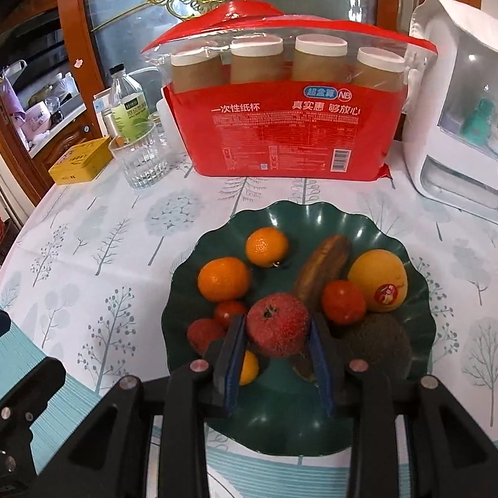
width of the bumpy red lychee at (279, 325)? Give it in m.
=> Just about 0.031 meters.
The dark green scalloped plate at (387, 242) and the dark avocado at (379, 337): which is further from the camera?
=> It would be the dark green scalloped plate.
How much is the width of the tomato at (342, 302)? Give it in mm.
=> I'd put it at 32 millimeters.
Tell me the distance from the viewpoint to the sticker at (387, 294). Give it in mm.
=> Roughly 176 millimeters from the viewpoint.
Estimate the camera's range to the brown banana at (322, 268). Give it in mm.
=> Looks like 196 millimeters.
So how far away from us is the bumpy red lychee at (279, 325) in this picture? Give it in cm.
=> That's 10.6 centimeters.
